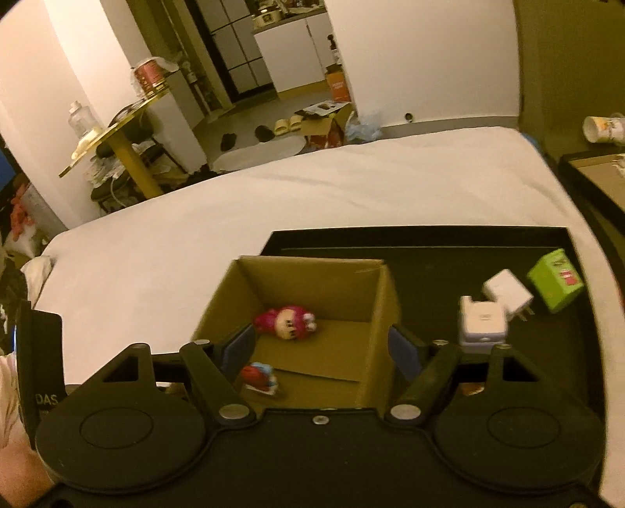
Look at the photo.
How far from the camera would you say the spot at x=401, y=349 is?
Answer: 10.6 cm
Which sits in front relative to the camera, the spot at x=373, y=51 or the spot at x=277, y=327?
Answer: The spot at x=277, y=327
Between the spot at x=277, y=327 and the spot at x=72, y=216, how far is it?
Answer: 182.5 cm
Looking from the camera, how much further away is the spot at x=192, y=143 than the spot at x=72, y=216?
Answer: 52.7 cm
